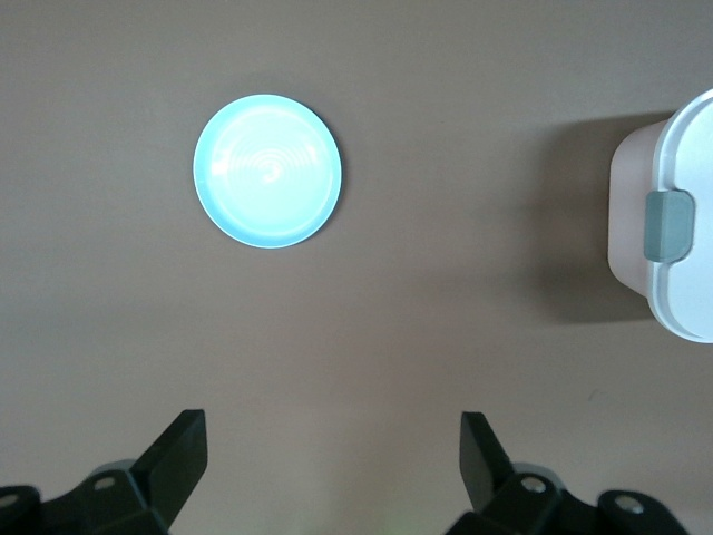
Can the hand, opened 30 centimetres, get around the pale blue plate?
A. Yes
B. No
A
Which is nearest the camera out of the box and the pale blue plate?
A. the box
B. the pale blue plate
A
